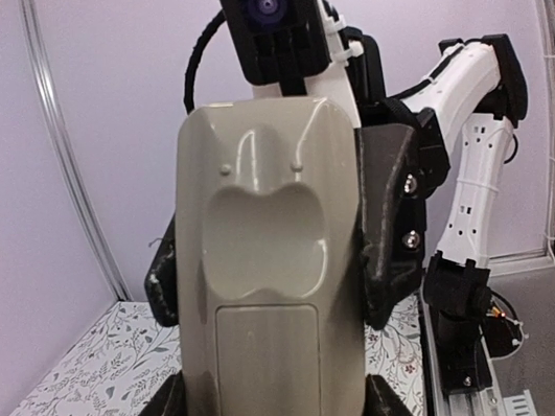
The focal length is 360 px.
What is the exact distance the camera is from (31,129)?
0.667 metres

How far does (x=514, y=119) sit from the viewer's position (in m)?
0.375

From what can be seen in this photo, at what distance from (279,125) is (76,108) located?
0.811 metres

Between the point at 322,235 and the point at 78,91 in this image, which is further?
the point at 78,91

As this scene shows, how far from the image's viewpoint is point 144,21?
0.608m

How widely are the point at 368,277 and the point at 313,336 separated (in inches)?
0.76

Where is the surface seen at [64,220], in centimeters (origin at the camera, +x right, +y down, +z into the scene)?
(-50.4, 2.7, 74.1)

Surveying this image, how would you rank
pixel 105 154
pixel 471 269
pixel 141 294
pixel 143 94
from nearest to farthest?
pixel 471 269
pixel 143 94
pixel 105 154
pixel 141 294

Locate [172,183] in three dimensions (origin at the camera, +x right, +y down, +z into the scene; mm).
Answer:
(-219, -52, 726)

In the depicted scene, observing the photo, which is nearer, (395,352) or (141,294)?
(395,352)

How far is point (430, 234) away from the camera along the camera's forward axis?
0.653 meters

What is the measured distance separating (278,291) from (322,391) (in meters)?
0.025

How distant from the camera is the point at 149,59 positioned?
63.6 centimetres

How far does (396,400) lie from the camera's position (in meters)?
0.075

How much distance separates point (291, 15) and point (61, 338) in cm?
81.4

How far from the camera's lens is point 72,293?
72.7cm

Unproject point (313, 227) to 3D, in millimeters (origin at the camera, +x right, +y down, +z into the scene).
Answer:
(8, 4, 81)

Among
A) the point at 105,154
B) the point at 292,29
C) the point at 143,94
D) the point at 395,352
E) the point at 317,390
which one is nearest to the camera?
the point at 317,390

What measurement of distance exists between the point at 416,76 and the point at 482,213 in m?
0.274

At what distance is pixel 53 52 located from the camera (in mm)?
676

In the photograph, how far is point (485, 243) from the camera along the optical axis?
0.389 metres

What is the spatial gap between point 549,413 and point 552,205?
15.70 inches

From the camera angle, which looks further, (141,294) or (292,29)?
(141,294)
